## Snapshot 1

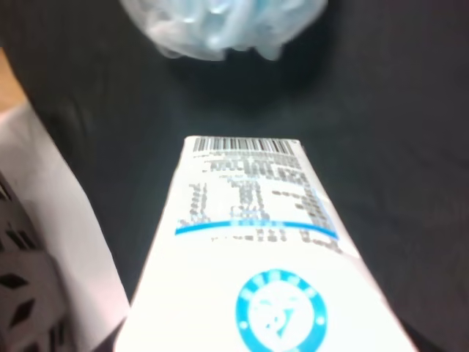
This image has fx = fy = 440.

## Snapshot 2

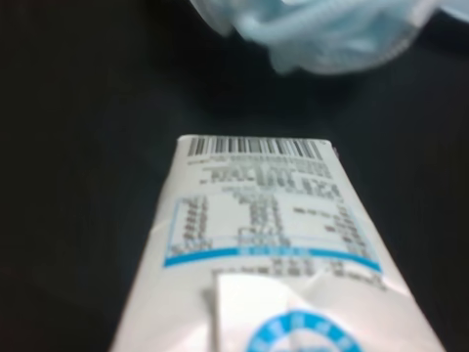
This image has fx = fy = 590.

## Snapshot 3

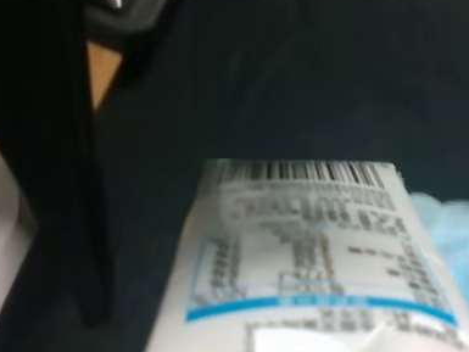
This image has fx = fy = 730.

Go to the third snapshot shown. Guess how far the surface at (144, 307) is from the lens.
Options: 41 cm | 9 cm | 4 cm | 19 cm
41 cm
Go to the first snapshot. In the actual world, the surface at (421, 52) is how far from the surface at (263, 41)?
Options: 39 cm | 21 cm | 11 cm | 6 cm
11 cm
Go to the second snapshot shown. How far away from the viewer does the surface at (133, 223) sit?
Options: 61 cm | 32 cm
32 cm
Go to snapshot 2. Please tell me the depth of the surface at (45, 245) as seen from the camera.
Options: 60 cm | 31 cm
31 cm
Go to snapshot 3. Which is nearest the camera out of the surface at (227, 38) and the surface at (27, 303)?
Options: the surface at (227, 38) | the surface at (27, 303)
the surface at (27, 303)
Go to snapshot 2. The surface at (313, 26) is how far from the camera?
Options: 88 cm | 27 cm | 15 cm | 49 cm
27 cm
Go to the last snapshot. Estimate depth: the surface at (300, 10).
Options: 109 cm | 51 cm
51 cm
